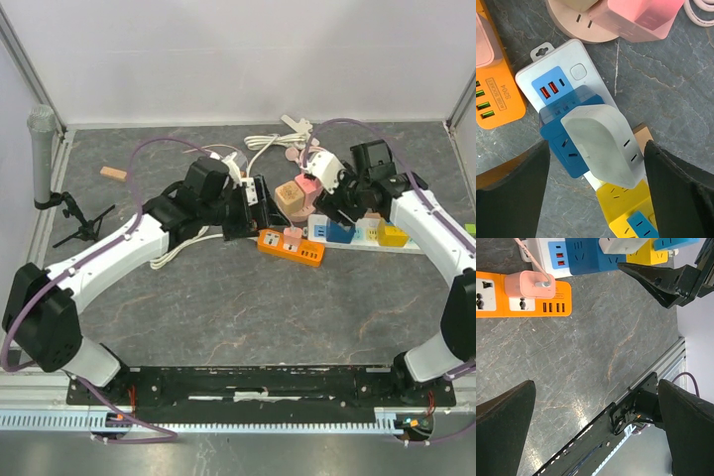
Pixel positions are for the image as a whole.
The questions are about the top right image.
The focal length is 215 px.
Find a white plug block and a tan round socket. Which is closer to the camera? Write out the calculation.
White plug block: at (603, 144), depth ≈ 14.4 cm
Tan round socket: at (578, 25), depth ≈ 21.4 cm
Compare the depths: 14.4 < 21.4
Closer to the camera: white plug block
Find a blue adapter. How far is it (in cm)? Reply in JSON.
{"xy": [564, 144], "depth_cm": 18.1}
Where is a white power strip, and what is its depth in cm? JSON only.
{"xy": [564, 60], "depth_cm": 21.9}
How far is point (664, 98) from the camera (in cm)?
29.9
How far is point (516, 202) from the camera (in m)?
0.089
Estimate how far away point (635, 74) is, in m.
0.277
